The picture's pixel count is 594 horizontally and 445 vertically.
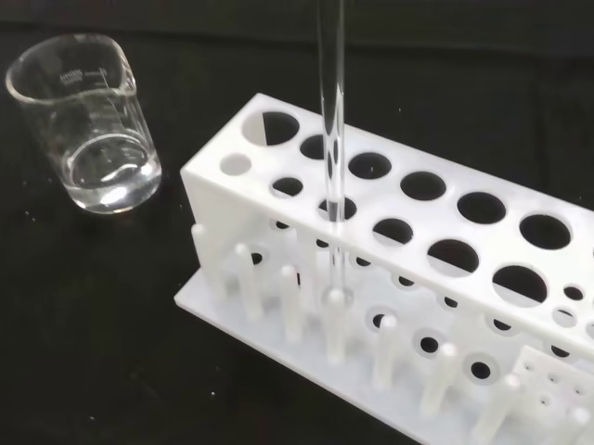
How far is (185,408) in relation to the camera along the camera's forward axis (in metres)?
0.298

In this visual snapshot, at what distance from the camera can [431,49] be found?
0.482 meters

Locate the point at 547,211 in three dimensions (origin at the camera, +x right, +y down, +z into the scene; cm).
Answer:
(11.0, -0.5, 25.5)

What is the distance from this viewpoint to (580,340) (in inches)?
8.44

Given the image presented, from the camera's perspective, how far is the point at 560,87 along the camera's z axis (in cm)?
44.2

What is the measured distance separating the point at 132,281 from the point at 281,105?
14.3cm

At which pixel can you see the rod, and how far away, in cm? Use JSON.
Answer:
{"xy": [331, 120], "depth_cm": 20.7}

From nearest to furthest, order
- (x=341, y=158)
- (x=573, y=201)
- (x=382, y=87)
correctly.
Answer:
(x=341, y=158) → (x=573, y=201) → (x=382, y=87)

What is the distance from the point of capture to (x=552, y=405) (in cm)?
27.0

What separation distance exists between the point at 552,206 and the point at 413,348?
4.09 inches

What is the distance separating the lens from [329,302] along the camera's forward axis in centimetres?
25.9

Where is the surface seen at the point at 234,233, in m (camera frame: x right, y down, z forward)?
(-0.039, 0.006, 0.340)

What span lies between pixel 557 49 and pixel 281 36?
0.763 ft

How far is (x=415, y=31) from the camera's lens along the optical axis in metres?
0.500

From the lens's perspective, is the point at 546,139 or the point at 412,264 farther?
the point at 546,139

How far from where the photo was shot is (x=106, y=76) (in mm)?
371

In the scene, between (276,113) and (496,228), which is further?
(276,113)

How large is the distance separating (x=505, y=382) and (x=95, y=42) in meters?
0.300
